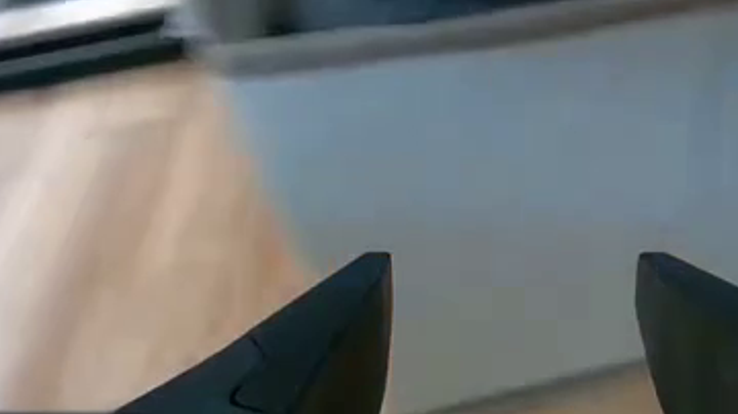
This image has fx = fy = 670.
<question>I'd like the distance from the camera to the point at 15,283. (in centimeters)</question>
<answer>Close to 47 centimeters.</answer>
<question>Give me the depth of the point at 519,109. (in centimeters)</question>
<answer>The camera is 16 centimeters from the point at 519,109.</answer>
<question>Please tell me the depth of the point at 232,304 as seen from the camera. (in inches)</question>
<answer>Its depth is about 16 inches.</answer>
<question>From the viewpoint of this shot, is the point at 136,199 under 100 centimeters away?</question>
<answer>Yes</answer>
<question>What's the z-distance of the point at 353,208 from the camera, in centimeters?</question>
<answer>It's roughly 19 centimeters from the lens.</answer>
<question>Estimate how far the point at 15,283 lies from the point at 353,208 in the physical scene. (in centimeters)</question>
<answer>approx 36 centimeters</answer>
